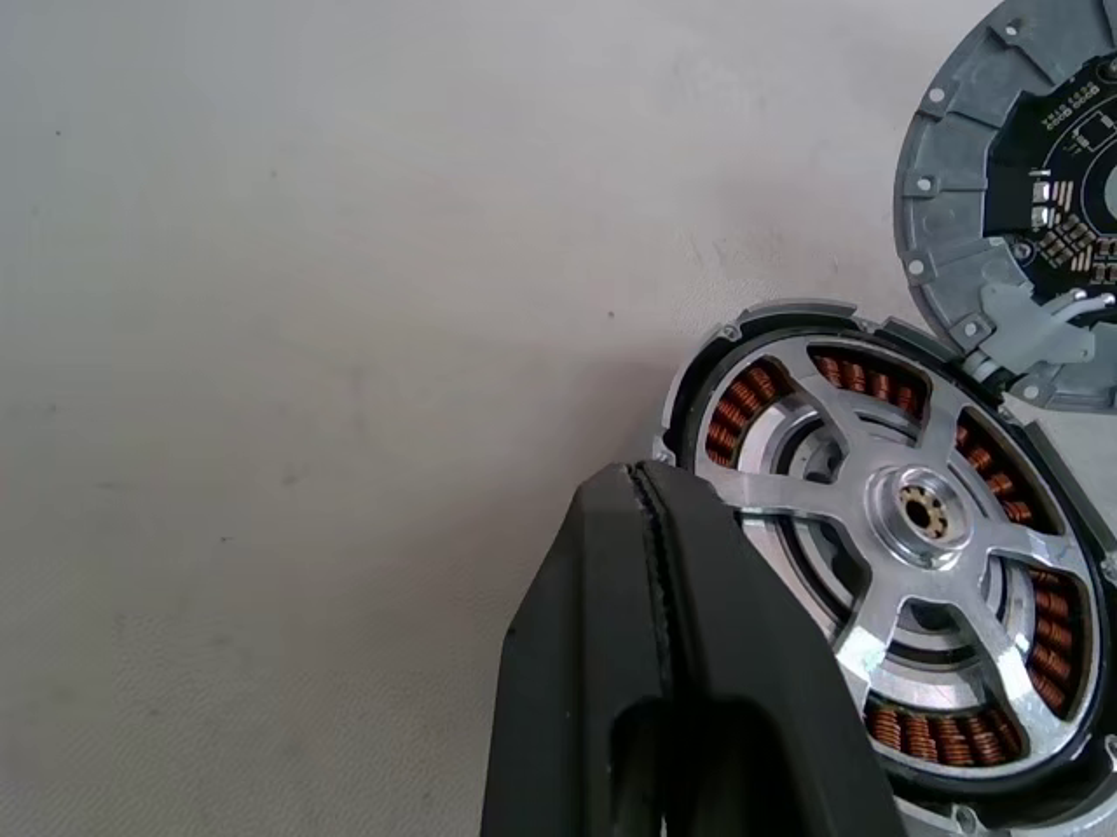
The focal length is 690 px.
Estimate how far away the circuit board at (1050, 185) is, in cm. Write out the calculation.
Physical size: about 3.9 cm
Edge pixels: (1050, 95), (1050, 297)
Size in pixels = 297 - 95 = 202 px
Distance from the camera = focal length * physical size / size in pixels = 690 * 3.9 / 202 = 13.3 cm
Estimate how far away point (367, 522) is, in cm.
12.5
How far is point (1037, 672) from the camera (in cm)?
12.2
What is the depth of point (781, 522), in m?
0.12
